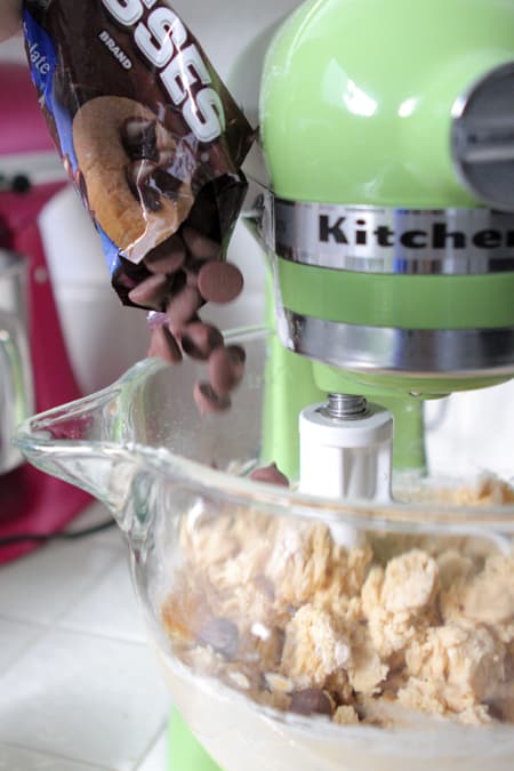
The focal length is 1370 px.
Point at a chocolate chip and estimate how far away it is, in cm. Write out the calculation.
Pixel: (226, 368)
Endpoints: (218, 394), (233, 345)
Apparent size = √((233 − 218)² + (394 − 345)²) = 51 px
Physical size ≈ 1.8 cm
Depth = focal length × physical size ÷ apparent size = 1370 × 1.8 ÷ 51 = 48.4 cm
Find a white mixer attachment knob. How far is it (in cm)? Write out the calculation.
Pixel: (346, 454)
Endpoints: (343, 394), (351, 545)
Apparent size = √((351 − 343)² + (545 − 394)²) = 151 px
Physical size ≈ 5.6 cm
Depth = focal length × physical size ÷ apparent size = 1370 × 5.6 ÷ 151 = 50.8 cm
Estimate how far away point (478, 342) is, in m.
0.427
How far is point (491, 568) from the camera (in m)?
0.477
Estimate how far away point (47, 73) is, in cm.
46.5
